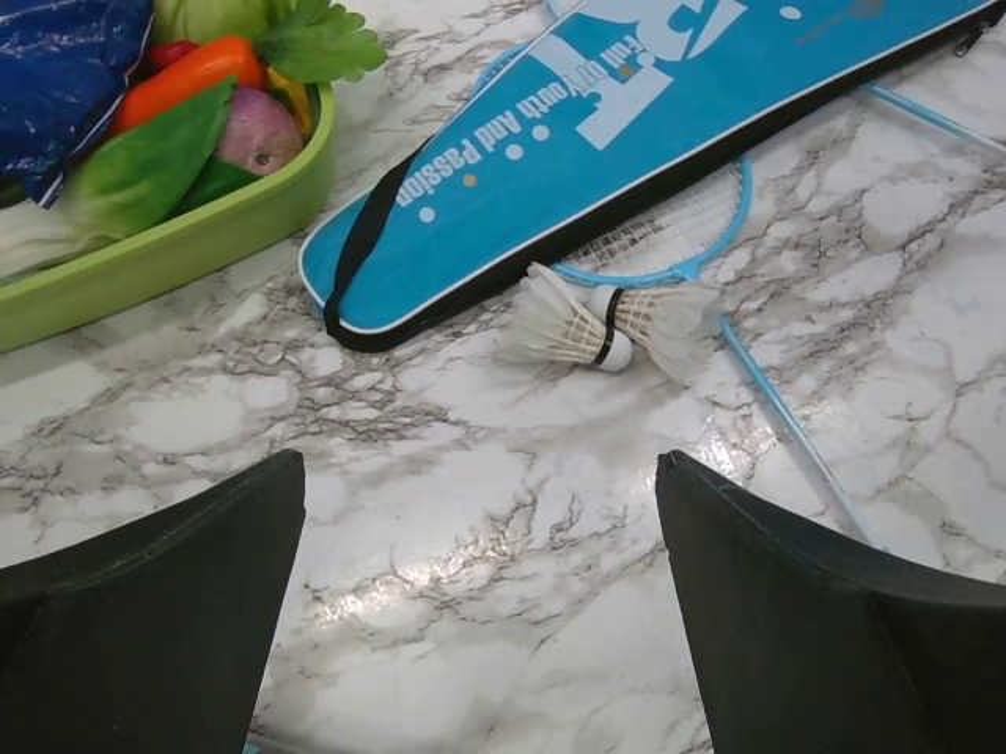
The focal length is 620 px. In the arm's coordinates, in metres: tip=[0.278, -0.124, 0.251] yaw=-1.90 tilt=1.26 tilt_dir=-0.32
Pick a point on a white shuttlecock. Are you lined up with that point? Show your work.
White shuttlecock: at (668, 318)
Where the gripper would land if it went straight down: (512, 566)
Offset right in the image ≈ 0.095 m
Offset up in the image ≈ 0.136 m
Image right, in the arm's axes = (cos(yaw), sin(yaw)) = (cos(-1.90), sin(-1.90)) = (-0.323, -0.946)
Image up, in the arm's axes = (-sin(yaw), cos(yaw)) = (0.946, -0.323)
Move = offset right × image right + offset up × image up = 0.095 × (-0.323, -0.946) + 0.136 × (0.946, -0.323) = (0.098, -0.134) m
New position = tip + move = (0.278, -0.124) + (0.098, -0.134) = (0.376, -0.258) m
Length of the move = √(0.098² + (-0.134)²) = 0.166 m
Lined up (within 0.02 m)? 0.166 ≥ 0.02, so no
